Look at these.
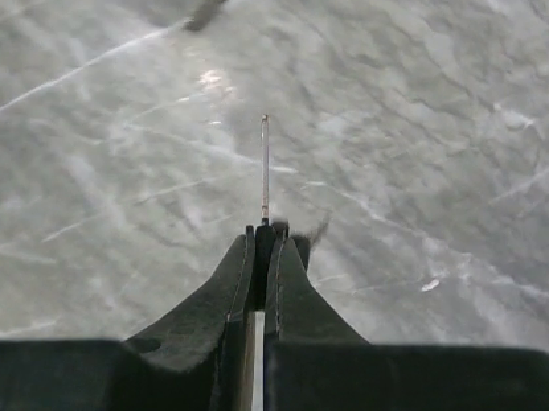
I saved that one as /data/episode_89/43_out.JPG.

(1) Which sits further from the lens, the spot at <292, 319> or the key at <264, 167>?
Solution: The key at <264, 167>.
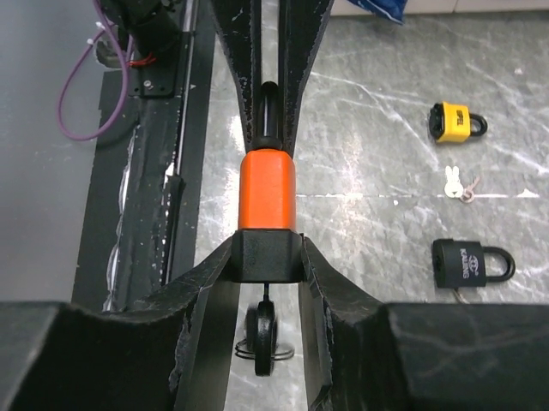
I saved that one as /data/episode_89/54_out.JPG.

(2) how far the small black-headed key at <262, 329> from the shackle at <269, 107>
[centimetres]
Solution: 8 cm.
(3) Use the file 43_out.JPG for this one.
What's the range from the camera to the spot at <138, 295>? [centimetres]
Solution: 29 cm.
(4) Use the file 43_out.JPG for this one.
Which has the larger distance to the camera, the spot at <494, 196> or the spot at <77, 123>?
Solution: The spot at <77, 123>.
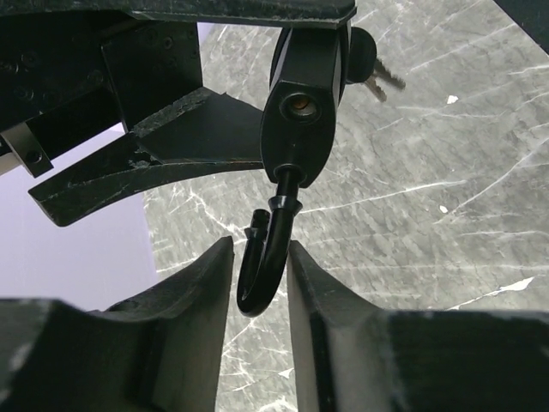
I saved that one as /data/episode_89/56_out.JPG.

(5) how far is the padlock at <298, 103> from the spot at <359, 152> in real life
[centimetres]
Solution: 30 cm.
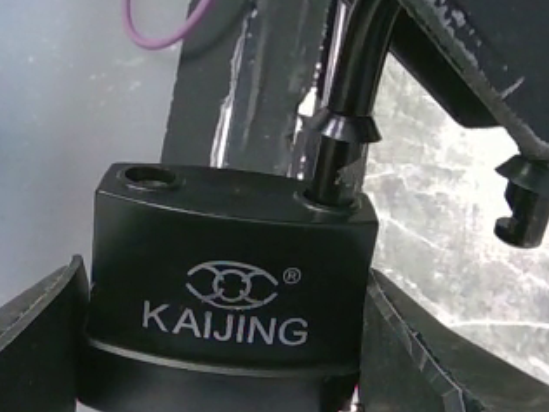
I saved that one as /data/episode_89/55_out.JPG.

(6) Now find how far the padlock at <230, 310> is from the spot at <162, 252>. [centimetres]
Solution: 2 cm.
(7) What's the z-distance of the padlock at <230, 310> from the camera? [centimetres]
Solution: 12 cm.
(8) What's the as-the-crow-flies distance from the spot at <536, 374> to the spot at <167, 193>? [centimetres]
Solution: 27 cm.
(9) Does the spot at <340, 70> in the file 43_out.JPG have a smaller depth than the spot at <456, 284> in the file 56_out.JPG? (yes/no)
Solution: Yes.
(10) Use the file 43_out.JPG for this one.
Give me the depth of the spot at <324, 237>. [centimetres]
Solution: 25 cm.
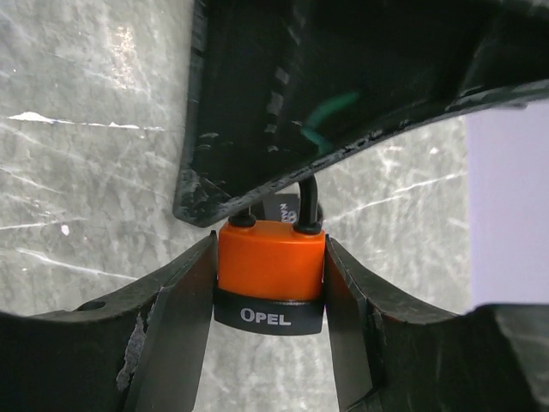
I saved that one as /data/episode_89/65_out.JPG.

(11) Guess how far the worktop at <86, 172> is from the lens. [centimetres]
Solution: 27 cm.
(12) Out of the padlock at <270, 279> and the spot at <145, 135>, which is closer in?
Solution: The padlock at <270, 279>.
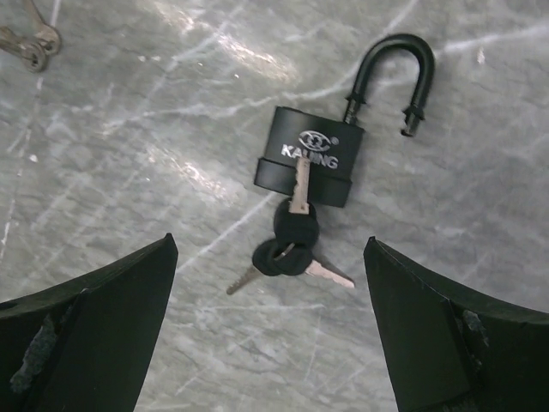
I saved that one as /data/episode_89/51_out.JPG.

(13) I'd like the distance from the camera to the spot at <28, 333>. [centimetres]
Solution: 6 cm.
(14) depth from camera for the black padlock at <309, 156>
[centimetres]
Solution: 19 cm.
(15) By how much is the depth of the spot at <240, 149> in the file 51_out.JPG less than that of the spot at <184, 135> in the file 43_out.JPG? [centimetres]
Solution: 4 cm.
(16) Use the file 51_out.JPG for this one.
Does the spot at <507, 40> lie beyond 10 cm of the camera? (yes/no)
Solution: Yes.
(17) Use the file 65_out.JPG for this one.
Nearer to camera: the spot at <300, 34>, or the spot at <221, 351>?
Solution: The spot at <300, 34>.
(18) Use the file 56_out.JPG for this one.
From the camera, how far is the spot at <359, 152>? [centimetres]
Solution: 39 cm.
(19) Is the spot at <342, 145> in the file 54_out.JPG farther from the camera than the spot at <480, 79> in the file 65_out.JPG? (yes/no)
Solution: Yes.
